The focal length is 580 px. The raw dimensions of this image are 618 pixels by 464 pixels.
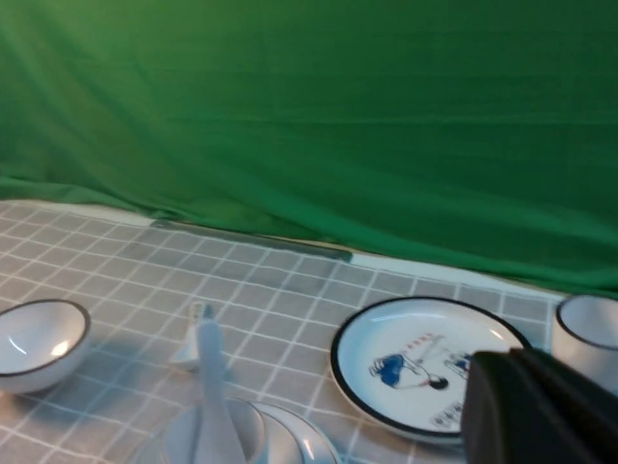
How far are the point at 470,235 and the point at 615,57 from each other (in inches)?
9.21

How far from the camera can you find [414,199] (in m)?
0.697

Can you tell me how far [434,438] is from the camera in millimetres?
477

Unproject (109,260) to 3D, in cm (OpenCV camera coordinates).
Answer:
(-25.9, 3.7, 75.2)

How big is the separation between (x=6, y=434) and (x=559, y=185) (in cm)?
59.6

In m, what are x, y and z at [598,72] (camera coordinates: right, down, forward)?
(0.277, -0.153, 0.572)

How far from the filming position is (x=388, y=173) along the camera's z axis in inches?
27.39

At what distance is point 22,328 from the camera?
58.3 centimetres

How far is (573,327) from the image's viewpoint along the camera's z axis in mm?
529

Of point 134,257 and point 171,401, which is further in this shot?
point 134,257

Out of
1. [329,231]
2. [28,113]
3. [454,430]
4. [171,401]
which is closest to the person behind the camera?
[454,430]

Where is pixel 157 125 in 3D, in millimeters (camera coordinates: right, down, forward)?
(-204, -143, 785)

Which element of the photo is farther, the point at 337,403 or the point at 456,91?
the point at 456,91

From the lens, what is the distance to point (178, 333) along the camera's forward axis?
0.622 meters

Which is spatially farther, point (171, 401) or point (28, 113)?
point (28, 113)

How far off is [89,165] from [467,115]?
1.800 feet

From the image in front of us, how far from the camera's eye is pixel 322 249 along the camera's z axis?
0.752m

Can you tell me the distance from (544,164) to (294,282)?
30.4 centimetres

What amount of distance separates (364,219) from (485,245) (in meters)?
0.148

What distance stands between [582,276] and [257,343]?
37.1cm

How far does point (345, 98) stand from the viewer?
2.200 feet

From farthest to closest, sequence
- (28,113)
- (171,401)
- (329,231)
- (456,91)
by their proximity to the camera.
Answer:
(28,113)
(329,231)
(456,91)
(171,401)

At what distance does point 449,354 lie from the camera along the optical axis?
0.574m
